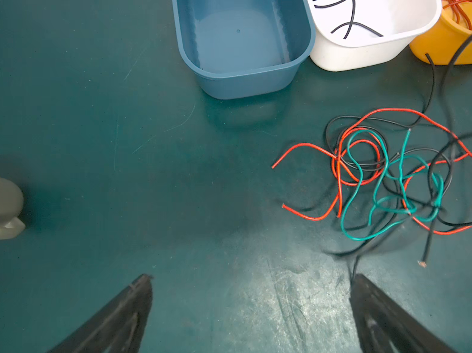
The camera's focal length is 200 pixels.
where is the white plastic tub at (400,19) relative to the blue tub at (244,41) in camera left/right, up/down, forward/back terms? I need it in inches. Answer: right by 9.2 inches, up by 1.0 inches, back by 0.4 inches
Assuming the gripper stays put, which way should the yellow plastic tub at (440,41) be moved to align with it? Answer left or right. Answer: left
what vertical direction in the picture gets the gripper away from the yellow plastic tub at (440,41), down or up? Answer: down
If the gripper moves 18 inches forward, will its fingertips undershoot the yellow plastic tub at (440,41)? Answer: no
